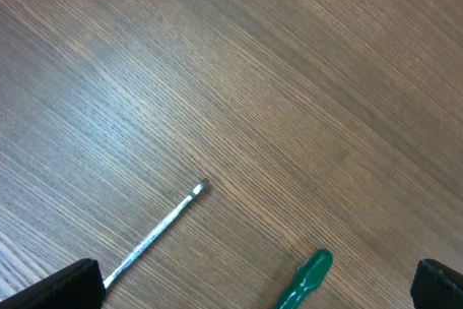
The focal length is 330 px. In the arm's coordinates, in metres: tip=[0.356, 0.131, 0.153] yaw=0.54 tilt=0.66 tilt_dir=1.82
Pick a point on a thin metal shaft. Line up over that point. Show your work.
Thin metal shaft: pixel (200, 188)
Where the gripper would land: (212, 238)
Error right in the image ~ -0.011 m
Error up in the image ~ 0.038 m
Image right, in the arm's axes = (cos(yaw), sin(yaw)) = (cos(0.54), sin(0.54)) = (0.858, 0.514)
Image up, in the arm's axes = (-sin(yaw), cos(yaw)) = (-0.514, 0.858)
Move = error right * image right + error up * image up = -0.011 * (0.858, 0.514) + 0.038 * (-0.514, 0.858) = (-0.029, 0.027) m
Goal = tip + move = (0.356, 0.131) + (-0.029, 0.027) = (0.327, 0.158) m
Length of the move = sqrt((-0.029)**2 + 0.027**2) = 0.040 m
Lined up before the move (within 0.02 m)? 0.040 >= 0.02, so no
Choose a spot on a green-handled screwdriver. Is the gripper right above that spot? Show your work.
Green-handled screwdriver: pixel (313, 269)
Where the gripper would land: (212, 238)
Error right in the image ~ 0.078 m
Error up in the image ~ -0.023 m
Image right, in the arm's axes = (cos(yaw), sin(yaw)) = (cos(0.54), sin(0.54)) = (0.858, 0.514)
Image up, in the arm's axes = (-sin(yaw), cos(yaw)) = (-0.514, 0.858)
Move = error right * image right + error up * image up = 0.078 * (0.858, 0.514) + (-0.023) * (-0.514, 0.858) = (0.079, 0.020) m
Goal = tip + move = (0.356, 0.131) + (0.079, 0.020) = (0.435, 0.151) m
Length of the move = sqrt(0.079**2 + 0.020**2) = 0.081 m
Lined up (within 0.02 m)? 0.081 >= 0.02, so no
